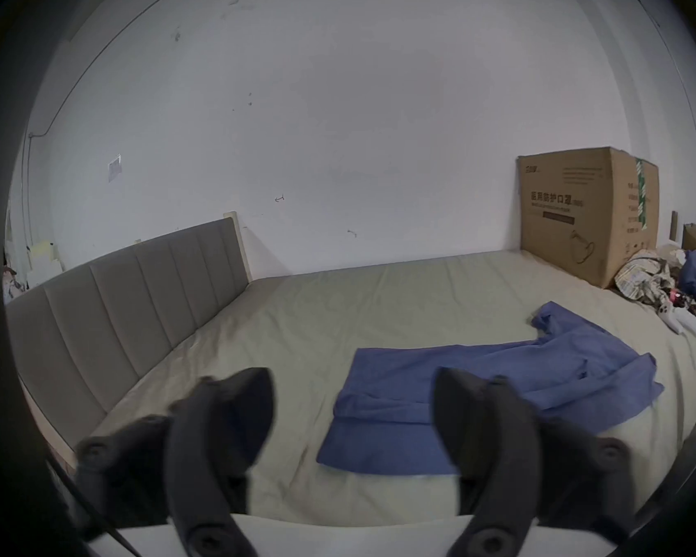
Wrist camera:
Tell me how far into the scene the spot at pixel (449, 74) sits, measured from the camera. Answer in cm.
76.3 centimetres.
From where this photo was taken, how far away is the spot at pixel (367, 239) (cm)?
111.2 centimetres.
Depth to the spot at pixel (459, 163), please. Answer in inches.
37.0 inches.
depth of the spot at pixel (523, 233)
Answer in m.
0.995 metres.
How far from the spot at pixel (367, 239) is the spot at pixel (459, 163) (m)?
0.595 metres.
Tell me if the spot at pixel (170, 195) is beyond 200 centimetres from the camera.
No.
